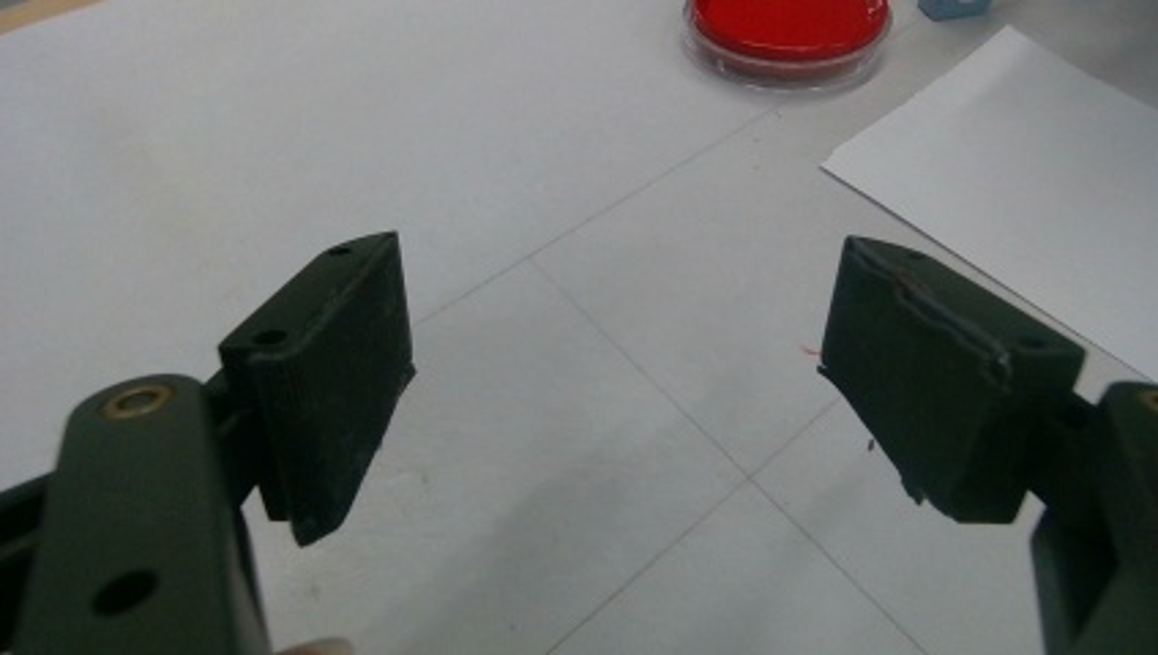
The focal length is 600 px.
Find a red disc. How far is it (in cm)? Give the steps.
Position in the image: (782, 31)
Edge pixels: (700, 31), (880, 31)
Size in the image = 880 − 700 = 180 px
Actual size ≈ 6.7 cm
Depth = focal length × actual size / size in the image = 600 × 6.7 / 180 = 22.3 cm
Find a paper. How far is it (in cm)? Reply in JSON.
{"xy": [1011, 159], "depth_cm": 19.5}
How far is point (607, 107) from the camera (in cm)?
22.7
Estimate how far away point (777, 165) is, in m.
0.20
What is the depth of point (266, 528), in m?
0.14
